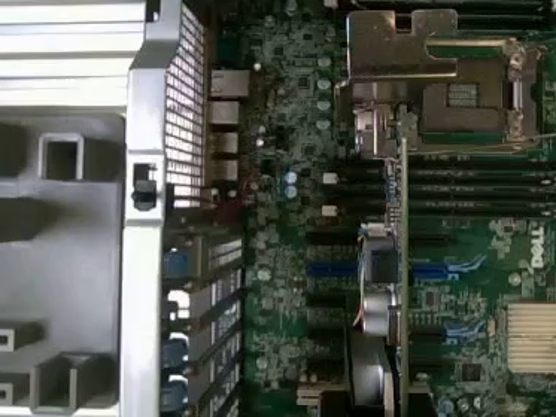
**Estimate the camera's range to the surface at (224,183).**
Somewhere near 38.2 cm.

**Estimate the camera's range to the surface at (300,118).**
Somewhere near 39.1 cm.

**Estimate the camera's range to the surface at (55,337).**
Somewhere near 43.1 cm.

